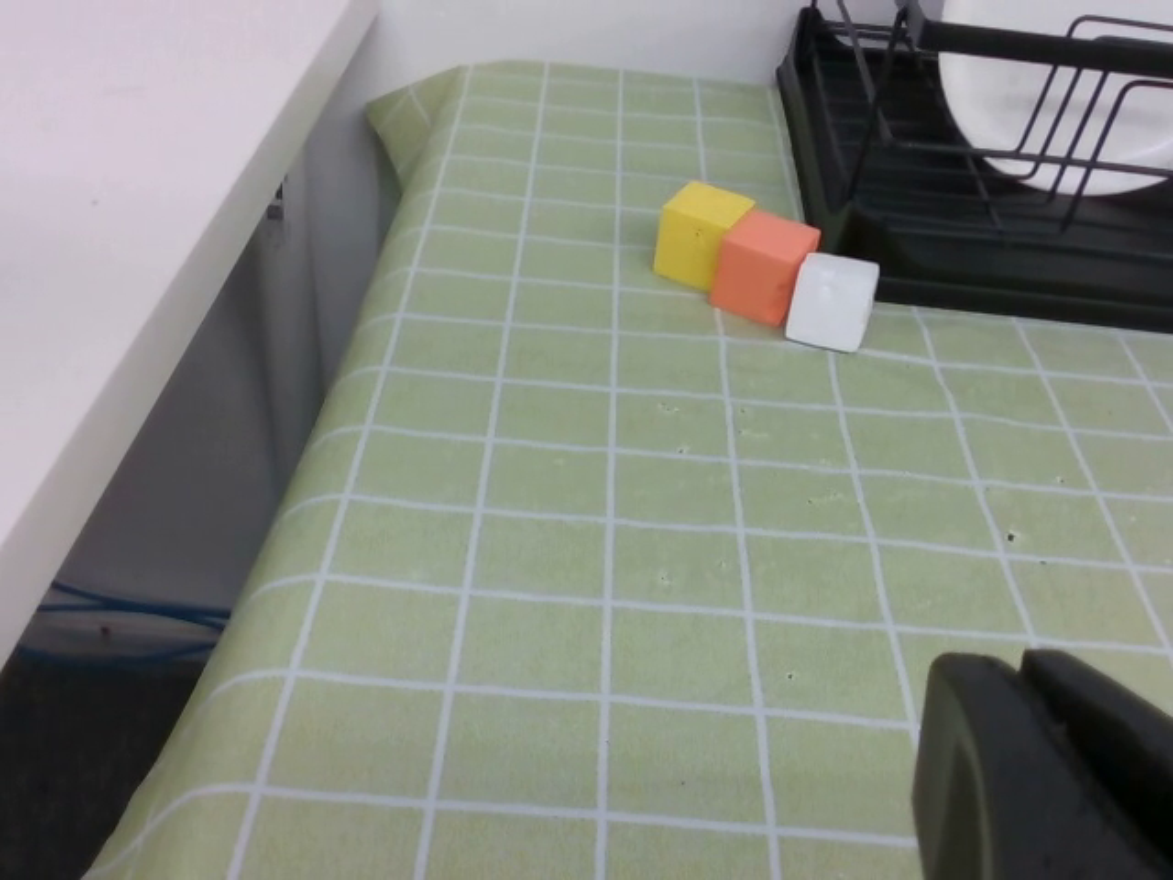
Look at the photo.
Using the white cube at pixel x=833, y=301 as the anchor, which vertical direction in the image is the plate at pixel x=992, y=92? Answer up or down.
Up

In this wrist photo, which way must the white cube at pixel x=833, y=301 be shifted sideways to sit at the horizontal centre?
Left

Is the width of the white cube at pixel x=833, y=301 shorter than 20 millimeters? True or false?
False

